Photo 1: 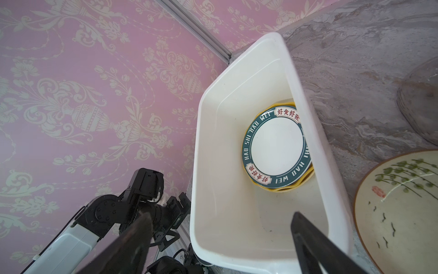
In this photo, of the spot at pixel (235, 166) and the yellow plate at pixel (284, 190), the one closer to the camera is the yellow plate at pixel (284, 190).
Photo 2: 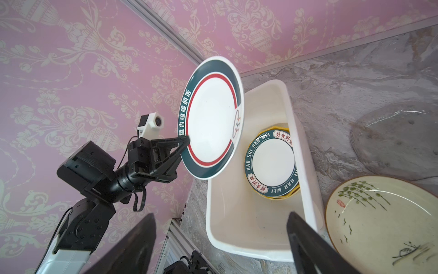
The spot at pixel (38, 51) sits forty-four centimetres from the camera.
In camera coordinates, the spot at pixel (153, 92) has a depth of sixty-six centimetres.
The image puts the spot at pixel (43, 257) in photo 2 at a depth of twenty-five centimetres.
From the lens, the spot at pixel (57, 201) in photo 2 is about forty-nine centimetres away.
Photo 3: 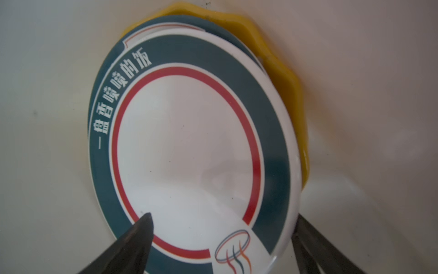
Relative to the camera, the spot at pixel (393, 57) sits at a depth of eleven centimetres.
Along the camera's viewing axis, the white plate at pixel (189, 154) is twelve centimetres out.
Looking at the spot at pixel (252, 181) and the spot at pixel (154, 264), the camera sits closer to the spot at pixel (252, 181).
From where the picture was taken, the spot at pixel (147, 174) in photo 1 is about thirty-eight centimetres away.
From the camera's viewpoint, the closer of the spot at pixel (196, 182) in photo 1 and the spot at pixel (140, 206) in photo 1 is the spot at pixel (196, 182) in photo 1.
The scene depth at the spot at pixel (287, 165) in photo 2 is forty-two centimetres.
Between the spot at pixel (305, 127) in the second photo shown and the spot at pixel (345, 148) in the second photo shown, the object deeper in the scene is the spot at pixel (305, 127) in the second photo shown.
